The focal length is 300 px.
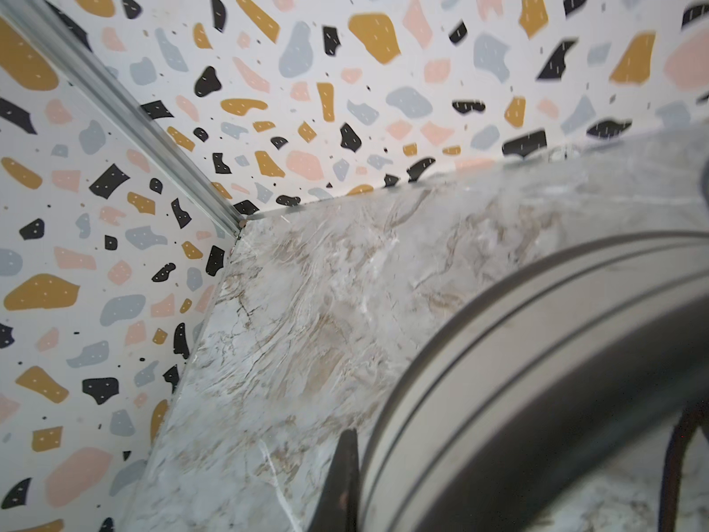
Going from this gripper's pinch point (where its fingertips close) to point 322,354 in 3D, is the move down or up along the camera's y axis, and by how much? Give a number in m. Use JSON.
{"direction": "down", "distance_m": 0.048}

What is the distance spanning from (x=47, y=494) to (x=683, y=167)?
2.608 feet

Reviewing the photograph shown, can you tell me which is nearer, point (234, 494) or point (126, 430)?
point (234, 494)

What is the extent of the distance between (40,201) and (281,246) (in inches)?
11.19

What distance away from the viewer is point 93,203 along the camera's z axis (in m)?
0.427

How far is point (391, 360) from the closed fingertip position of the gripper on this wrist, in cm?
24.2

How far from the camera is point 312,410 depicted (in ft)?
1.086

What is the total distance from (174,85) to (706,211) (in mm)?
645

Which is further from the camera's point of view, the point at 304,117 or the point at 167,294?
the point at 167,294

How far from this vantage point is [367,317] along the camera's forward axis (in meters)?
0.369

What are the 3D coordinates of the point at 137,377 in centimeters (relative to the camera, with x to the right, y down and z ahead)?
(-31.5, 15.3, 44.7)

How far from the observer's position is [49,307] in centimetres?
37.4

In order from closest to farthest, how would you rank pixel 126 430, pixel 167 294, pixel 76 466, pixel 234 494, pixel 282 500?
pixel 282 500 < pixel 234 494 < pixel 76 466 < pixel 126 430 < pixel 167 294

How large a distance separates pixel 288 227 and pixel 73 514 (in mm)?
436

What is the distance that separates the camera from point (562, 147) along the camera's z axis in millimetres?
410

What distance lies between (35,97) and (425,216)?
0.497 metres

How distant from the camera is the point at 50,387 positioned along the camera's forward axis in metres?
0.364

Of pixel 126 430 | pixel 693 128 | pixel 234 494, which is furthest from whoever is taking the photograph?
pixel 126 430

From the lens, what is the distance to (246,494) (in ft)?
1.017

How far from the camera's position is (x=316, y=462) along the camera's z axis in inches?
11.80

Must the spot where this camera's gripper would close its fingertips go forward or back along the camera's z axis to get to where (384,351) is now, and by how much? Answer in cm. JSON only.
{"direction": "forward", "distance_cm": 24.4}

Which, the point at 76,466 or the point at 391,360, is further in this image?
the point at 76,466

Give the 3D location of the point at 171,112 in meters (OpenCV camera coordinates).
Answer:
(-0.270, -0.211, 0.469)

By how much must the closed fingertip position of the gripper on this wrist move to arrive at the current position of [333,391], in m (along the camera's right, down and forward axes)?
(-0.027, 0.078, 0.243)

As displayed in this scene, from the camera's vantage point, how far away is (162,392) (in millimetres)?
474

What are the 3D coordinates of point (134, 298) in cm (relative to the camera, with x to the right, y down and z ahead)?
(-32.3, 4.6, 45.9)

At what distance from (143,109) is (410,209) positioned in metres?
0.417
